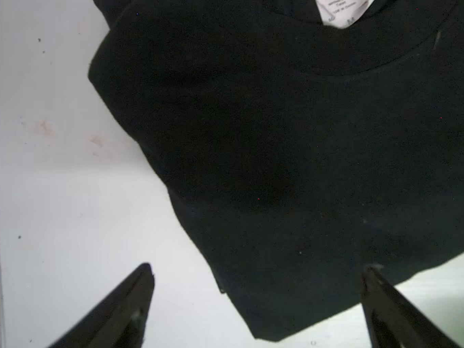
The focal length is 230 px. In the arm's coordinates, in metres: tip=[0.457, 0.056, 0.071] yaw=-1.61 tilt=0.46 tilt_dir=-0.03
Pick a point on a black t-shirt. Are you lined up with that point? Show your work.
Black t-shirt: pixel (335, 148)
Spot straight below the gripper: (260, 232)
Gap right in the image ≈ 0.047 m
Gap up in the image ≈ 0.048 m
Image right, in the arm's axes = (cos(yaw), sin(yaw)) = (cos(-1.61), sin(-1.61)) = (-0.039, -0.999)
Image up, in the arm's axes = (-sin(yaw), cos(yaw)) = (0.999, -0.039)
Move = gap right × image right + gap up × image up = 0.047 × (-0.039, -0.999) + 0.048 × (0.999, -0.039) = (0.046, -0.049) m
Target = tip + move = (0.457, 0.056) + (0.046, -0.049) = (0.503, 0.007) m
Length of the move = √(0.046² + (-0.049)²) = 0.067 m
Lined up (within 0.02 m)? 0.067 ≥ 0.02, so no
